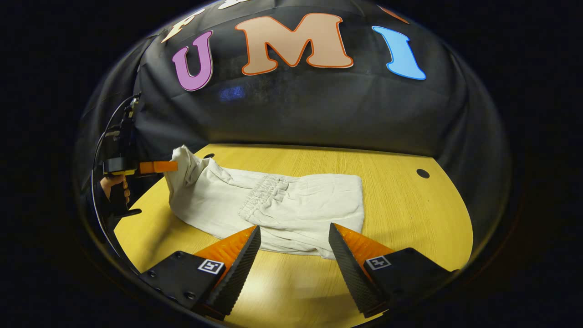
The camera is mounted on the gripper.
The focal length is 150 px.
**Question:** Is the yellow wooden table at [409, 213] at less than 30 centimeters from the camera?
**Answer:** yes

**Question:** Of point [245, 210] and the black cloth wall at [296, 109], which is a longer way from the camera?
**Answer:** the black cloth wall at [296, 109]

**Question:** Check whether the distance from the camera to point [365, 111] exceeds 36 centimeters.
**Answer:** no

**Question:** Which is nearest the camera out of point [250, 96] and point [408, 179]?
**Answer:** point [408, 179]

**Question:** What depth does the camera see point [318, 213] at?
**Answer:** 12.5 centimeters

**Question:** Please determine how far apart point [358, 102] and the yellow wooden table at [409, 213] are.
**Answer:** 18.9 centimeters

